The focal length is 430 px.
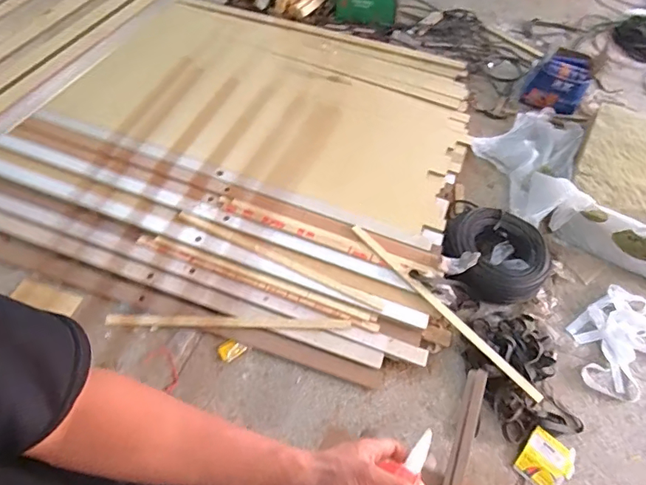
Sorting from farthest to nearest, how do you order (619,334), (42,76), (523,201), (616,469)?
(523,201), (619,334), (616,469), (42,76)

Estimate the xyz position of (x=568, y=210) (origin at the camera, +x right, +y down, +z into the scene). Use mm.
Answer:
(1002, -131, 1757)

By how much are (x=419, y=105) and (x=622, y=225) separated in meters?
1.013

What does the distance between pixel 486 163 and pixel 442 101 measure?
39.3 centimetres

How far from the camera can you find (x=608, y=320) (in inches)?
64.41

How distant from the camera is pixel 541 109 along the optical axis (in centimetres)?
218.4

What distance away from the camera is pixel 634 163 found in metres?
1.852

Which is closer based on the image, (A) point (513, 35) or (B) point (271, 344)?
(B) point (271, 344)

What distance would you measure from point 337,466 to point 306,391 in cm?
110.7

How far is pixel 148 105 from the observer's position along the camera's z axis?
6.481 feet

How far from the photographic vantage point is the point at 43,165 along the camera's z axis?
69.79 inches

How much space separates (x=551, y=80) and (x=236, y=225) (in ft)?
5.622

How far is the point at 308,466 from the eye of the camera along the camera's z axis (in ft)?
1.399

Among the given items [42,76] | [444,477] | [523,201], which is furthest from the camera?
[523,201]

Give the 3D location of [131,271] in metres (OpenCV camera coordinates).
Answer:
(-0.728, 0.111, 1.630)

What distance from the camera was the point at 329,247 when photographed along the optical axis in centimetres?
166.8

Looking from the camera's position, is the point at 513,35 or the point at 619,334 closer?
the point at 619,334

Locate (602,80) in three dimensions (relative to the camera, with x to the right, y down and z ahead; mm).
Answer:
(1541, -891, 2379)

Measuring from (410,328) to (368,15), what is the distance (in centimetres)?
178.5

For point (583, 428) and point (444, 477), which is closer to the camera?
point (444, 477)

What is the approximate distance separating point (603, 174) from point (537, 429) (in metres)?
1.091

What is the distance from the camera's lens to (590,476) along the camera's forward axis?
1.396 metres

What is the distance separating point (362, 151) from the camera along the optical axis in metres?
1.933
